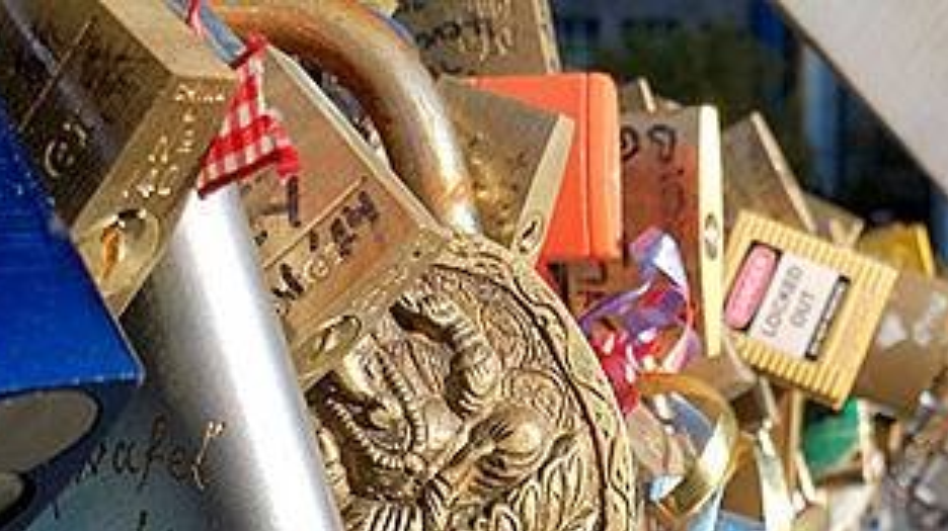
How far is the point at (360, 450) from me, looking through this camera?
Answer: 44.5 cm
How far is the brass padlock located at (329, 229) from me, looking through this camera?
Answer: 42.0 cm
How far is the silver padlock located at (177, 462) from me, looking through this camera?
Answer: 39.7 cm
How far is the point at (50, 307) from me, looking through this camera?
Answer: 33.5 cm
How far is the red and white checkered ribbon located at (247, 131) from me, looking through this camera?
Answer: 38.6 cm
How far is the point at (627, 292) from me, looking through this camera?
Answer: 59.0 cm
